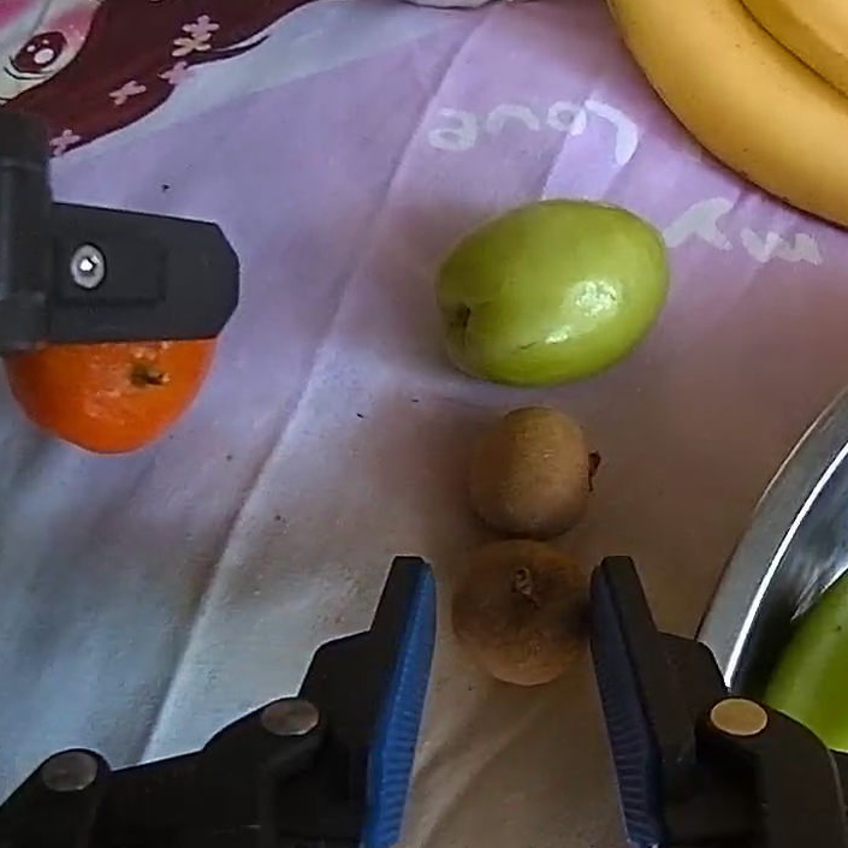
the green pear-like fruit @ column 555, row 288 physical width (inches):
1.8
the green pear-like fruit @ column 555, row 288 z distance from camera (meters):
0.133
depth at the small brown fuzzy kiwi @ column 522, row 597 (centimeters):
11.8
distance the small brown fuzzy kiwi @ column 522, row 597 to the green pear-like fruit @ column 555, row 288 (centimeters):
5.5
